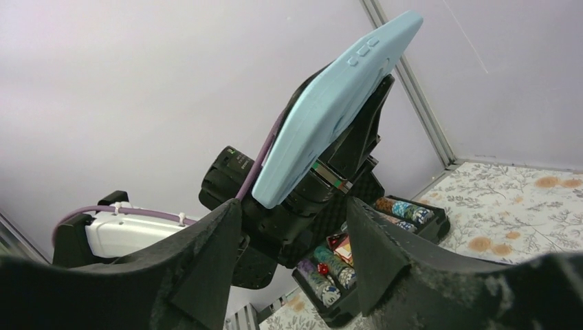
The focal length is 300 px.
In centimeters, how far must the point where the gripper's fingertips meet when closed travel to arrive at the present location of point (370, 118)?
10.1

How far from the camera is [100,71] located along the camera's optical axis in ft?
2.197

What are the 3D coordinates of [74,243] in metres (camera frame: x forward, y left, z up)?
(0.362, 0.271, -0.092)

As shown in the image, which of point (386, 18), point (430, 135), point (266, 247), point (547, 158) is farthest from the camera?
point (430, 135)

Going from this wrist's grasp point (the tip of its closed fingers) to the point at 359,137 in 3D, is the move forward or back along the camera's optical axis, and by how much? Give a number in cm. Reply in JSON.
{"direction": "forward", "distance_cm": 7.1}

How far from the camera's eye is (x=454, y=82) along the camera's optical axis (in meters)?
0.728

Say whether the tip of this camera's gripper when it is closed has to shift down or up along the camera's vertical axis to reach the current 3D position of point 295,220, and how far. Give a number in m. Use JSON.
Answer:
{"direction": "down", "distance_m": 0.034}

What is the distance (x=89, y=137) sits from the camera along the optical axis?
679 millimetres

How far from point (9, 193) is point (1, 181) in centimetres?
3.1

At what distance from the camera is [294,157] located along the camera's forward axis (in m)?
0.124

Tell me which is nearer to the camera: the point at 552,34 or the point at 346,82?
the point at 346,82

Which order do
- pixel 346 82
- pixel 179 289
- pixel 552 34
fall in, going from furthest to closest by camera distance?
pixel 552 34, pixel 346 82, pixel 179 289

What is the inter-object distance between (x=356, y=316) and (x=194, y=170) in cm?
49.5

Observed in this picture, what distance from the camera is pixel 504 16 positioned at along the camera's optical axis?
54.1 centimetres

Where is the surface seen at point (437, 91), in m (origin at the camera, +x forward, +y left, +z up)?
(0.798, -0.387, 0.207)

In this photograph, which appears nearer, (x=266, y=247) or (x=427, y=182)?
(x=266, y=247)

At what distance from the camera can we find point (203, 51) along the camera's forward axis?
2.366 ft

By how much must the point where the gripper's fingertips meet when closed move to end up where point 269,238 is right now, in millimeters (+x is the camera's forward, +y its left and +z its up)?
(168, 25, -57)

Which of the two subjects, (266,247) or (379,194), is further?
(379,194)

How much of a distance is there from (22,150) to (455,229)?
3.132 feet

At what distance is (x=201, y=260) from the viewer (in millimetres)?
87

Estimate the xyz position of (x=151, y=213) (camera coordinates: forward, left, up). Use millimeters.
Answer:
(383, 185, -58)

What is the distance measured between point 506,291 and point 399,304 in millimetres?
36

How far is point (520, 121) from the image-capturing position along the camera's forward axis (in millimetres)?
639

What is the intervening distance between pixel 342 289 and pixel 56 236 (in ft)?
1.539

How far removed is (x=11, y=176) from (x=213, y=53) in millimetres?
525

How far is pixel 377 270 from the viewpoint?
3.63 inches
